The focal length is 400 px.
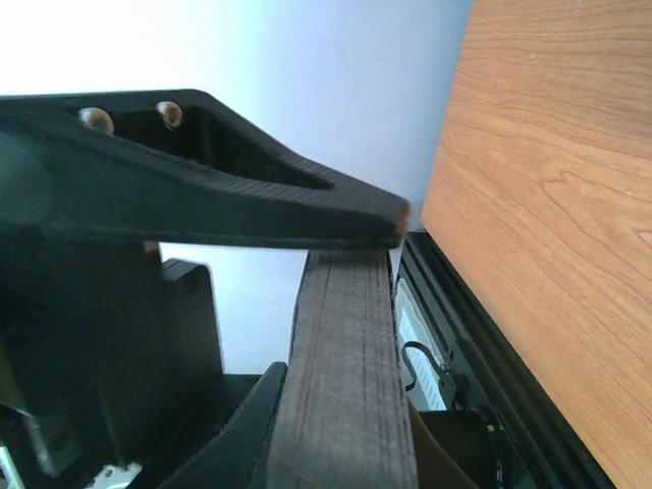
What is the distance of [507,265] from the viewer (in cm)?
31.2

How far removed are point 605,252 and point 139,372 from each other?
0.237 metres

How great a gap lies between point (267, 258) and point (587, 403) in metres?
0.417

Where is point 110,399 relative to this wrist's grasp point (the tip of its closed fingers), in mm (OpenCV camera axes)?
(-59, 8, 11)

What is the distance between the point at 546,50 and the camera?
0.278 meters

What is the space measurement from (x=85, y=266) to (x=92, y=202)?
3.2 centimetres

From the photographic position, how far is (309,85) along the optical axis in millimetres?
460

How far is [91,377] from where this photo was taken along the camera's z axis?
10.2 centimetres

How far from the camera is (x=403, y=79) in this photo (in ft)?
1.521

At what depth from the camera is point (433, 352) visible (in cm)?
44.2

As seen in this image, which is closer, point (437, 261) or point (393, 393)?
point (393, 393)

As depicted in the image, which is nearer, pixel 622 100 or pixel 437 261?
pixel 622 100

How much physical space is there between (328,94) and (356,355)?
1.487 feet

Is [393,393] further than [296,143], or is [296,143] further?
[296,143]

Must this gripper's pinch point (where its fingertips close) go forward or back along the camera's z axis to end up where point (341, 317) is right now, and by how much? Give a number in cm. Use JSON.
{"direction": "back", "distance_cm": 3.4}

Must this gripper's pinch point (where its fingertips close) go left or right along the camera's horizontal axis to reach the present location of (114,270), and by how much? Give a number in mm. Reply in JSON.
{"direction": "left", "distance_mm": 56}

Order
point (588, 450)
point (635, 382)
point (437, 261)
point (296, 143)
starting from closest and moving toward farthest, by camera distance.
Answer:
1. point (635, 382)
2. point (588, 450)
3. point (437, 261)
4. point (296, 143)

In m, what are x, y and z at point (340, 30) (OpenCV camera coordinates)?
(0.015, -0.235, 0.435)

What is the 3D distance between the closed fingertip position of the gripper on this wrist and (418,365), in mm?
421

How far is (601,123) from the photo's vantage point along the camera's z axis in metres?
0.228

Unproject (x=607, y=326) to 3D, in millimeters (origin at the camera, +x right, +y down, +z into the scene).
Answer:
(154, 45, 217)

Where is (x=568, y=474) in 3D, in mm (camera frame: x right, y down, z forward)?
(31, 30, 51)

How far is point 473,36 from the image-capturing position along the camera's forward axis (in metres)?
0.385

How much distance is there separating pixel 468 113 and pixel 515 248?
15.7 cm

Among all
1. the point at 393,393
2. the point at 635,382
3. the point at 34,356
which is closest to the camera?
the point at 393,393

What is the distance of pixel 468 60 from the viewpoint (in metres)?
0.394
